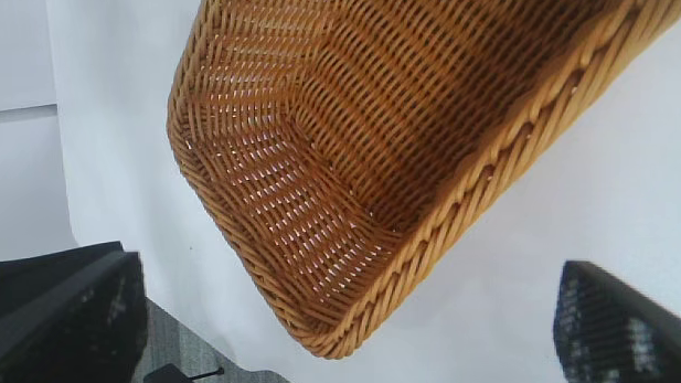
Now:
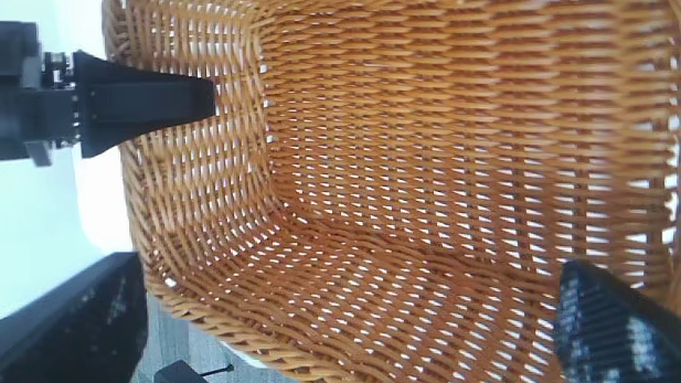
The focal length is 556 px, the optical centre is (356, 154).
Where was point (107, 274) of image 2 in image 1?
on the gripper
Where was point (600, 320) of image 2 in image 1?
on the gripper
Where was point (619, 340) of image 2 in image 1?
on the gripper
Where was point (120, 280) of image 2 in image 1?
on the gripper
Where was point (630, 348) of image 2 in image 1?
on the gripper
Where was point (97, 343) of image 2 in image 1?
on the gripper
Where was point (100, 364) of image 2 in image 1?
on the gripper
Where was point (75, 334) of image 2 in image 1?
on the gripper
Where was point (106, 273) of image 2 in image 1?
on the gripper
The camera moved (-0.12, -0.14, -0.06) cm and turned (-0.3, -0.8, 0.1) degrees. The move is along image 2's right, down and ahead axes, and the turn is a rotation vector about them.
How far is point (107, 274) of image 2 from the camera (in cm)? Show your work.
Match in image 1: it moves with the camera, so can't triangulate
Depth by eye ≈ 10.2 cm
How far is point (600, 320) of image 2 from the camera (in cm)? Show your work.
Match in image 1: it moves with the camera, so can't triangulate
Depth by eye ≈ 10.3 cm
